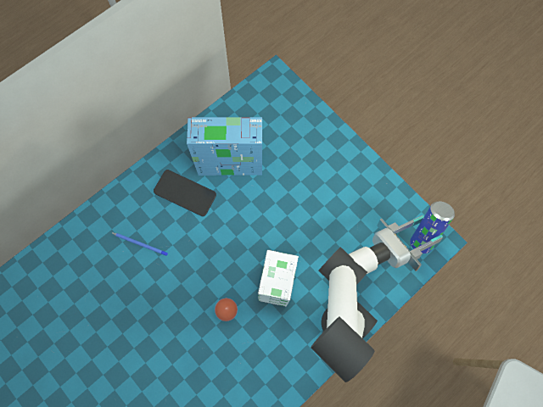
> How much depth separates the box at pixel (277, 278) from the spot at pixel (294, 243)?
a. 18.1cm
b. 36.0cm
a
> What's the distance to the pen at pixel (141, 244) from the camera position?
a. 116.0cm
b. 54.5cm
a
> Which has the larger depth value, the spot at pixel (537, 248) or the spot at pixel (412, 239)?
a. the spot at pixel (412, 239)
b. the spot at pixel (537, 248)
b
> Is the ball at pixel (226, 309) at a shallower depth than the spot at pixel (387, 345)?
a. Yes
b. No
a
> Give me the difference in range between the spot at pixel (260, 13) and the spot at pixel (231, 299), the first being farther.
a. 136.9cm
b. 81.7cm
a
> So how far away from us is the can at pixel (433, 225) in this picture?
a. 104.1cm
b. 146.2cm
a
